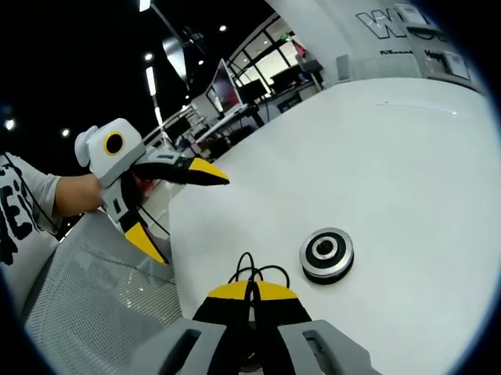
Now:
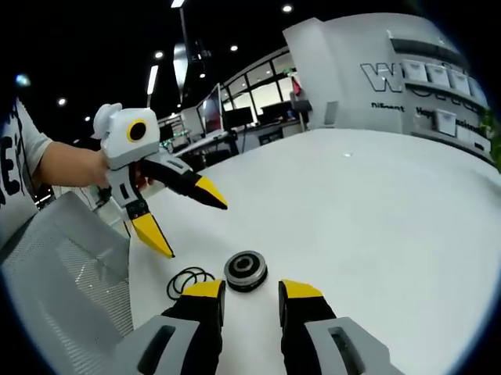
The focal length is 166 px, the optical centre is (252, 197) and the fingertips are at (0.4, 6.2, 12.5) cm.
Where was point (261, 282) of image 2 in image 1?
[348, 269]
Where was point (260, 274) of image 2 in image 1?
[348, 260]
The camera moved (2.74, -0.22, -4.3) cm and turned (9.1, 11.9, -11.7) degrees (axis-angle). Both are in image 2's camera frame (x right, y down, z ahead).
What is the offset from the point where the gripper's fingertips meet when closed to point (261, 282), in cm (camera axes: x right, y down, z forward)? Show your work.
In image 1: (348, 269)
Lens distortion: too large to triangulate
Depth ≈ 14.1 cm
Right of the camera ≈ 0.9 cm
Down from the camera ≈ 7.9 cm
From the fingertips = (right, down, depth) - fingertips = (0.9, 7.9, 14.1) - (0.4, 6.2, 12.5) = (0.5, 1.7, 1.6) cm
Between the fingers? no
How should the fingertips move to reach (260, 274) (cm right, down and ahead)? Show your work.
In image 1: (348, 260)
Lens distortion: too large to triangulate
Depth ≈ 13.9 cm
Right of the camera ≈ 0.7 cm
Down from the camera ≈ 7.0 cm
From the fingertips = (right, down, depth) - fingertips = (0.7, 7.0, 13.9) - (0.4, 6.2, 12.5) = (0.3, 0.8, 1.4) cm
Between the fingers? maybe
